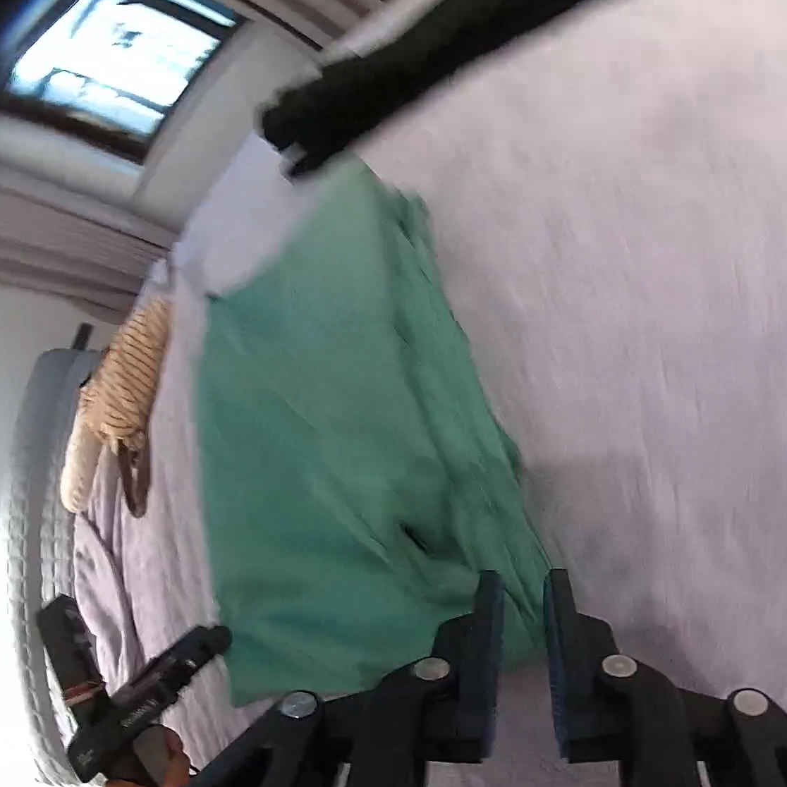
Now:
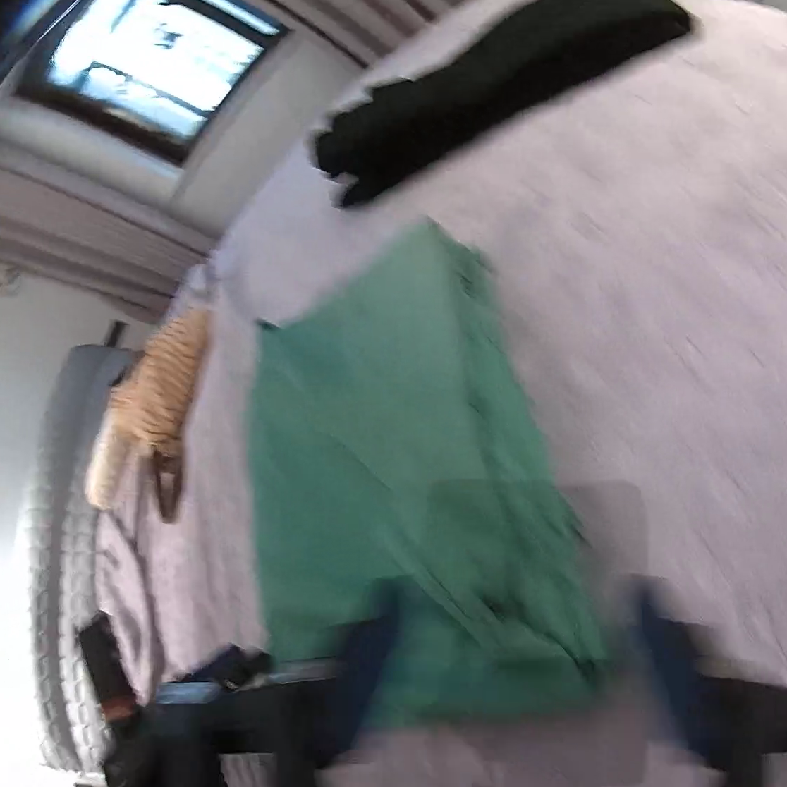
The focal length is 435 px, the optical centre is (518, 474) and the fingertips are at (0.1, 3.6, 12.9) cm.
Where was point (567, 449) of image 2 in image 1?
[503, 373]
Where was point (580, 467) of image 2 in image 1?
[516, 389]
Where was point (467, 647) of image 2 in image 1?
[402, 594]
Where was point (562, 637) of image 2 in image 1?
[500, 573]
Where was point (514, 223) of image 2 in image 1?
[454, 168]
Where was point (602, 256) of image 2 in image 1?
[541, 186]
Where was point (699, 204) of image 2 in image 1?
[639, 127]
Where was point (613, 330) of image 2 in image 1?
[550, 252]
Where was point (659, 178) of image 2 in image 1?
[598, 108]
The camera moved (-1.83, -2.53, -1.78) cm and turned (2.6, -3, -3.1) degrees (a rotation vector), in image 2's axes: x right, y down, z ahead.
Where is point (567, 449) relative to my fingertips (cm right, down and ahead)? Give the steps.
In image 1: (503, 373)
Lens distortion: small
Corrected for the turn = (503, 373) rotated by (-2.6, 3, 3.1) degrees = (531, 394)
Parallax in y = 394 - 449 = -55 px
Pixels from centre = 394 - 474 = -80 px
Depth = (focal length * move down - pixels from centre * move ahead) / parallax = (435 * (-2.53) - (-80) * (-1.78)) / (-55) = (-1100.55 - 142.4) / (-55) = -1242.95 / (-55) = 22.6 cm
Right of the camera = (x - centre x) * depth / focal length = (567 - 518) * 22.6 / 435 = 2.5 cm
Down from the camera = (y - centre y) * depth / focal length = (449 - 474) * 22.6 / 435 = -1.3 cm
From the fingertips = (right, down, depth) - fingertips = (2.5, -1.3, 22.6) - (0.1, 3.6, 12.9) = (2.4, -4.9, 9.7) cm
Between the fingers? no
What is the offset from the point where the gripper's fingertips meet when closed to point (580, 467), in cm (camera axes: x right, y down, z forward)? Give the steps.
In image 1: (516, 389)
Lens distortion: small
Corrected for the turn = (516, 389) rotated by (-2.6, 3, 3.1) degrees = (543, 410)
Parallax in y = 410 - 467 = -57 px
Pixels from centre = 410 - 474 = -64 px
Depth = (focal length * move down - pixels from centre * move ahead) / parallax = (435 * (-2.53) - (-64) * (-1.78)) / (-57) = (-1100.55 - 113.92) / (-57) = -1214.47 / (-57) = 21.3 cm
Right of the camera = (x - centre x) * depth / focal length = (580 - 518) * 21.3 / 435 = 3.0 cm
Down from the camera = (y - centre y) * depth / focal length = (467 - 474) * 21.3 / 435 = -0.3 cm
From the fingertips = (right, down, depth) - fingertips = (3.0, -0.3, 21.3) - (0.1, 3.6, 12.9) = (2.9, -3.9, 8.4) cm
Between the fingers? no
